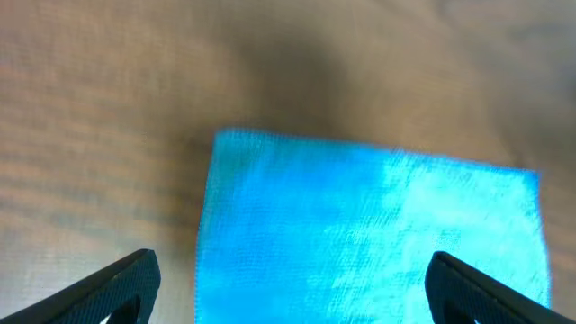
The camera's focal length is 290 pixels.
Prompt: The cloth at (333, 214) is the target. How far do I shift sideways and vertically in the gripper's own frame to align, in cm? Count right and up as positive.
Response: [3.1, -5.1]

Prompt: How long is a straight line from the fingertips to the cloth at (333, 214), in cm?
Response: 11.5

